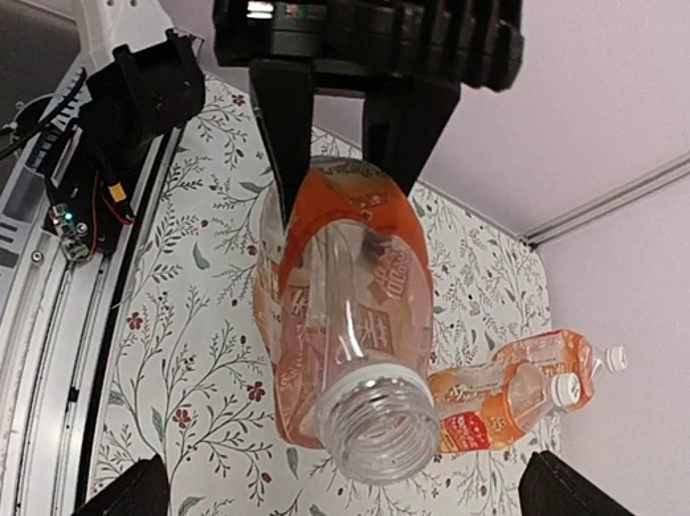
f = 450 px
which farther the surface at (656, 310) or the surface at (105, 119) - the surface at (656, 310)
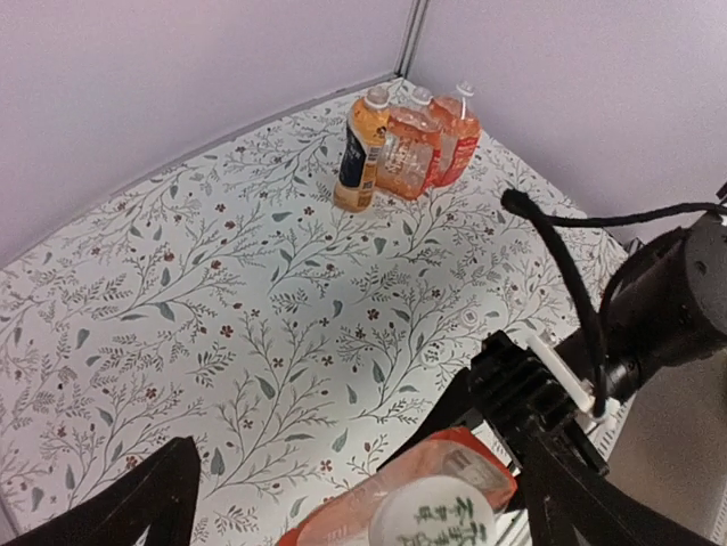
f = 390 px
which farther the surface at (593, 162) or the surface at (164, 56) - the surface at (593, 162)
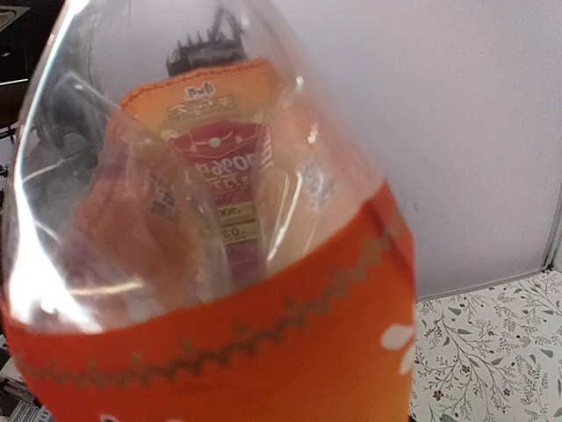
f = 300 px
which farther the surface at (506, 313) or the surface at (433, 407) - the surface at (506, 313)
